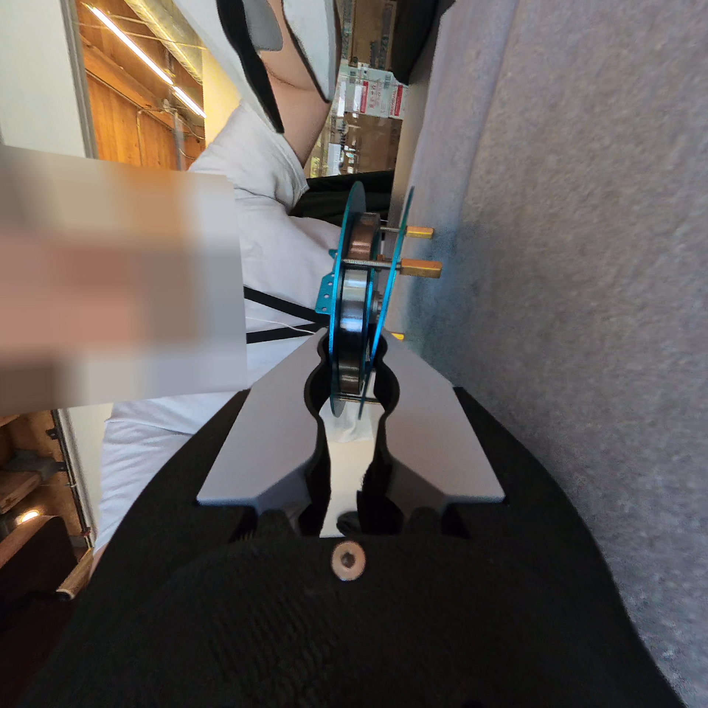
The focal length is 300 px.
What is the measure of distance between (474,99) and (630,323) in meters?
0.137

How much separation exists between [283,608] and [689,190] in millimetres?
96

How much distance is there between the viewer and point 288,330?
371 mm

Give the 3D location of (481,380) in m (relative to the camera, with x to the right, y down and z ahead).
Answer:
(0.047, 0.010, 0.110)

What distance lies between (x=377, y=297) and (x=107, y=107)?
13.997 feet

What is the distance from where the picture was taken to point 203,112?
3.907m

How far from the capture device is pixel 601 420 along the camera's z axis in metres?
0.063

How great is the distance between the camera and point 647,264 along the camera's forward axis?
0.187 ft

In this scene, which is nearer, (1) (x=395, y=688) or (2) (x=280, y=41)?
(1) (x=395, y=688)

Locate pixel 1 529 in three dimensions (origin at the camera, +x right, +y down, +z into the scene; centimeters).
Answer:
(-254.0, 126.5, 213.9)

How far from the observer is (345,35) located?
1881 mm

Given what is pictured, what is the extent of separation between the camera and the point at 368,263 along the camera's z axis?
106mm

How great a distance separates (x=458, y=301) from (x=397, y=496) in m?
0.093

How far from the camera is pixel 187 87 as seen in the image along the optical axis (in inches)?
148.48

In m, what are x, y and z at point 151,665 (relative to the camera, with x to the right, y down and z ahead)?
(-0.027, 0.042, 0.040)

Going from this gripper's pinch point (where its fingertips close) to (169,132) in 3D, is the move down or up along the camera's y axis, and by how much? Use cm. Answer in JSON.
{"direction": "up", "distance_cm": 290.4}

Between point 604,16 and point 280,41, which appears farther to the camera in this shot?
point 280,41

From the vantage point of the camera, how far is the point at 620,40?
0.067 metres

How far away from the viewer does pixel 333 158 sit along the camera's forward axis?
211.4cm

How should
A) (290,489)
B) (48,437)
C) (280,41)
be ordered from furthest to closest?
(48,437) → (280,41) → (290,489)

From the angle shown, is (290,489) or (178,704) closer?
(178,704)

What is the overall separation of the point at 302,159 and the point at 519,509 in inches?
17.60

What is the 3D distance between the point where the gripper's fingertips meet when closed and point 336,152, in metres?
2.408

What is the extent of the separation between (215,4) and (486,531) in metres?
0.201

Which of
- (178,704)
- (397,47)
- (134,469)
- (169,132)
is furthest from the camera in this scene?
(169,132)

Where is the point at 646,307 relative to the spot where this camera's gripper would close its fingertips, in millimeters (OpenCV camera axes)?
(57, 4, -97)

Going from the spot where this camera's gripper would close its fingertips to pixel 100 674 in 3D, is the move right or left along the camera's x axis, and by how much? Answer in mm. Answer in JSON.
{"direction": "left", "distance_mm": 32}
